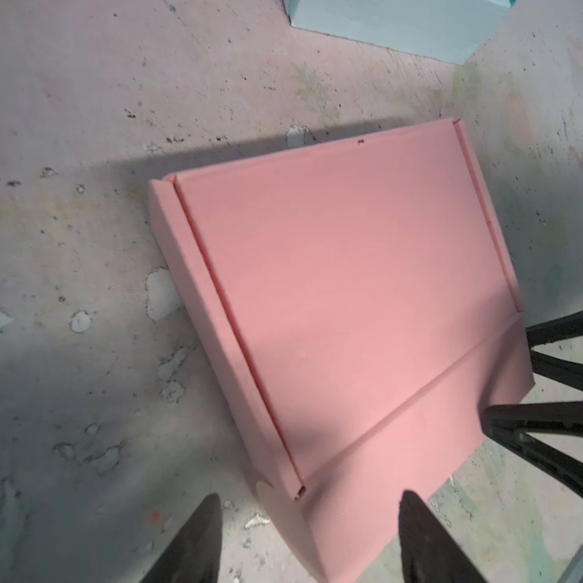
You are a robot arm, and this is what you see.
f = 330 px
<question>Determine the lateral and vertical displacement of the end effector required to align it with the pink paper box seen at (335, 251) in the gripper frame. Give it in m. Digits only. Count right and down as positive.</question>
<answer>0.01, -0.05</answer>
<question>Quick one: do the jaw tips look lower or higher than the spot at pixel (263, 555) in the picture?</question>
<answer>higher</answer>
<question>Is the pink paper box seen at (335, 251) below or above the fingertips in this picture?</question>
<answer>above</answer>
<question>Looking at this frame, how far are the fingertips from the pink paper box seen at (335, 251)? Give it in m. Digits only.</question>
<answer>0.08</answer>
